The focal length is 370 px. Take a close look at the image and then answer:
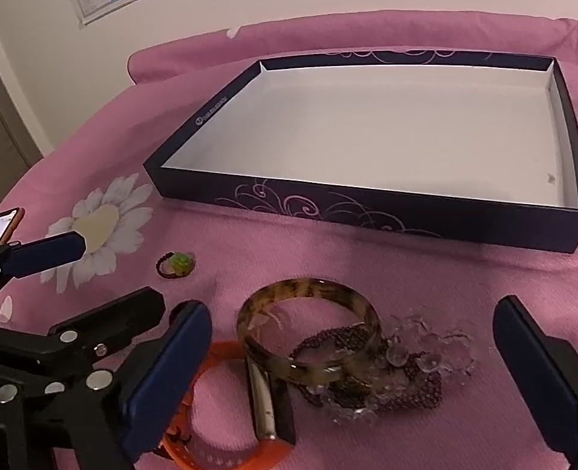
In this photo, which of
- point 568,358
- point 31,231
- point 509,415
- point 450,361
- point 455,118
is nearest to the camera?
point 568,358

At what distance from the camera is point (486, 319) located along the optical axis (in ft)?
0.48

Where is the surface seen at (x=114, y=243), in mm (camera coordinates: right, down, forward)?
(-139, 9, 270)

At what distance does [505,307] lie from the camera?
9.0cm

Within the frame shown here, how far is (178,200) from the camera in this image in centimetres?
28.1

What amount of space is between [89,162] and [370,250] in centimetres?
36.0

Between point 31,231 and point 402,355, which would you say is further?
point 31,231

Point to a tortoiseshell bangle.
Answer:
(311, 329)

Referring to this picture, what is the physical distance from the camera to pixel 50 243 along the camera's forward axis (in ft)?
0.64

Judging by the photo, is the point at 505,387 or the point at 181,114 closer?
the point at 505,387

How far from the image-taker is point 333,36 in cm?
38.9

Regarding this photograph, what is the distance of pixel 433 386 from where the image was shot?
0.434 ft

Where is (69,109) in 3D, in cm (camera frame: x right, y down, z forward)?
(-69.0, -35.8, 95.2)

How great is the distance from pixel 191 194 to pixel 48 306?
0.487ft

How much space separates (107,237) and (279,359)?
20.7cm

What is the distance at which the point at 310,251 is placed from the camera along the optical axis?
20.7 cm

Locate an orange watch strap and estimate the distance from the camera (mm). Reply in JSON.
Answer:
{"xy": [221, 444], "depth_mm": 146}

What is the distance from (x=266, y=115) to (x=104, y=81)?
64.8cm

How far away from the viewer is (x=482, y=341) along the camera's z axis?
0.14 m

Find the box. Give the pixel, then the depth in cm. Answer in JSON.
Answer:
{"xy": [378, 208], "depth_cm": 18.7}
